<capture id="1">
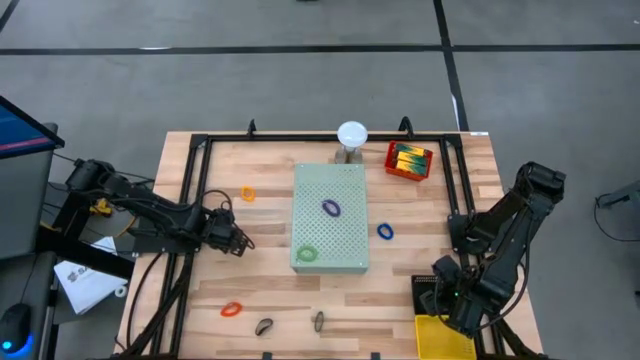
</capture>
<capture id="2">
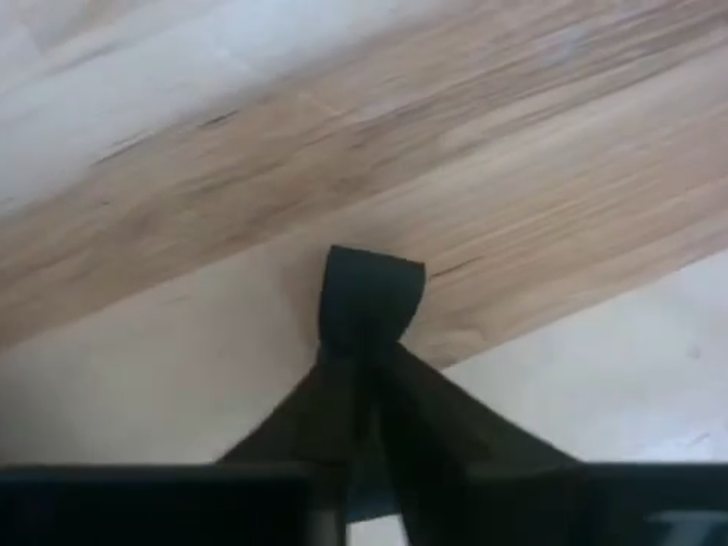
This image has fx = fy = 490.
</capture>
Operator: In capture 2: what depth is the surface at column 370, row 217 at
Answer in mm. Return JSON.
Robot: {"answer_mm": 101}
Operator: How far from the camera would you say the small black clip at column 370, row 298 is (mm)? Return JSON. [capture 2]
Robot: {"answer_mm": 101}
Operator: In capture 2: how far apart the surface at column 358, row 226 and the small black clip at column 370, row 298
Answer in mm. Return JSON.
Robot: {"answer_mm": 15}
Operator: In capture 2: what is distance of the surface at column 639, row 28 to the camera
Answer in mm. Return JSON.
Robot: {"answer_mm": 101}
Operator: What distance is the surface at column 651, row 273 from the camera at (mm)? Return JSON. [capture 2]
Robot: {"answer_mm": 116}
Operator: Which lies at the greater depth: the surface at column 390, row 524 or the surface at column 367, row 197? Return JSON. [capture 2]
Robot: {"answer": "surface at column 390, row 524"}
